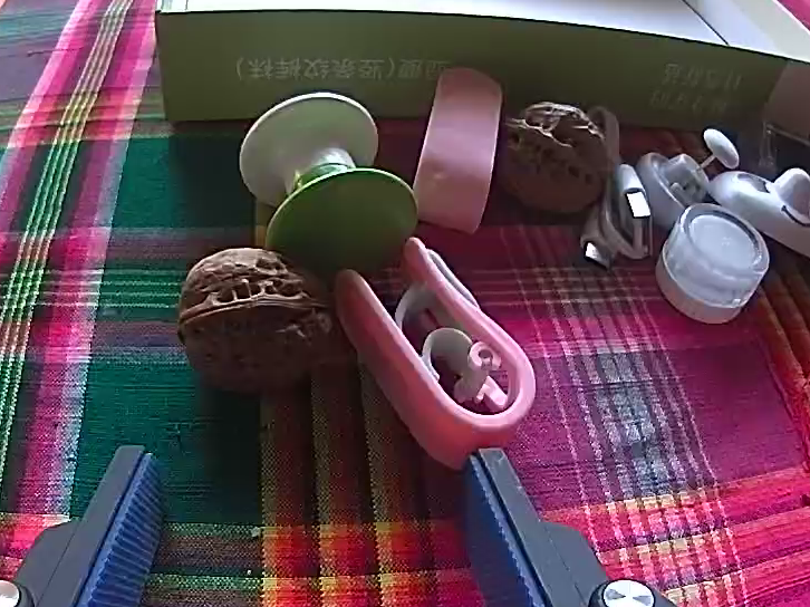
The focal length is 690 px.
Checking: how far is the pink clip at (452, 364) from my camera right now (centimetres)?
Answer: 12.8 centimetres.
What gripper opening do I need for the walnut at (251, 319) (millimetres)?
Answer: 30 millimetres.
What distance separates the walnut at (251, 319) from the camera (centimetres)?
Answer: 12.4 centimetres.
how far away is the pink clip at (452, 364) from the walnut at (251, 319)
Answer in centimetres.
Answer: 3.9 centimetres.
